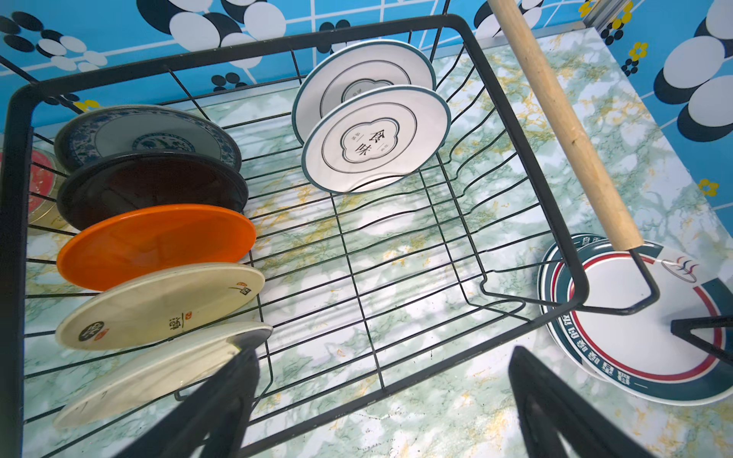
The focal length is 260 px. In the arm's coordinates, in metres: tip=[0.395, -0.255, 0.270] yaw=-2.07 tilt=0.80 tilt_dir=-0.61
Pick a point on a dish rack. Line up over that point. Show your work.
Dish rack: at (372, 255)
Spot straight below the gripper: (357, 323)
Offset right in the image ≈ 0.019 m
Offset up in the image ≈ 0.083 m
Image right, in the arm's axes = (cos(yaw), sin(yaw)) = (cos(-2.07), sin(-2.07)) = (-0.479, -0.878)
Image up, in the arm's axes = (-sin(yaw), cos(yaw)) = (0.878, -0.479)
Move = offset right · image right + offset up · image up = 0.019 · (-0.479, -0.878) + 0.083 · (0.878, -0.479) = (0.064, -0.056) m
Target = tip + move = (0.395, -0.255) + (0.064, -0.056) = (0.459, -0.311) m
Distance to move = √(0.064² + (-0.056)²) = 0.085 m
Lined up before moving (within 0.02 m)? 0.085 ≥ 0.02, so no
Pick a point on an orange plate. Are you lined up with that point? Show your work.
Orange plate: at (151, 239)
Spot straight below the gripper: (357, 323)
Offset right in the image ≈ -0.203 m
Offset up in the image ≈ 0.076 m
Image right, in the arm's axes = (cos(yaw), sin(yaw)) = (cos(-2.07), sin(-2.07)) = (-0.479, -0.878)
Image up, in the arm's axes = (-sin(yaw), cos(yaw)) = (0.878, -0.479)
Move = offset right · image right + offset up · image up = -0.203 · (-0.479, -0.878) + 0.076 · (0.878, -0.479) = (0.164, 0.142) m
Target = tip + move = (0.395, -0.255) + (0.164, 0.142) = (0.559, -0.113) m
Distance to move = √(0.164² + 0.142²) = 0.217 m
Lined up (within 0.02 m)? 0.217 ≥ 0.02, so no
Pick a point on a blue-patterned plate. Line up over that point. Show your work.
Blue-patterned plate: at (110, 131)
Spot straight below the gripper: (357, 323)
Offset right in the image ≈ -0.245 m
Offset up in the image ≈ 0.168 m
Image right, in the arm's axes = (cos(yaw), sin(yaw)) = (cos(-2.07), sin(-2.07)) = (-0.479, -0.878)
Image up, in the arm's axes = (-sin(yaw), cos(yaw)) = (0.878, -0.479)
Move = offset right · image right + offset up · image up = -0.245 · (-0.479, -0.878) + 0.168 · (0.878, -0.479) = (0.265, 0.135) m
Target = tip + move = (0.395, -0.255) + (0.265, 0.135) = (0.660, -0.120) m
Distance to move = √(0.265² + 0.135²) = 0.297 m
Lined up before moving (within 0.02 m)? 0.297 ≥ 0.02, so no
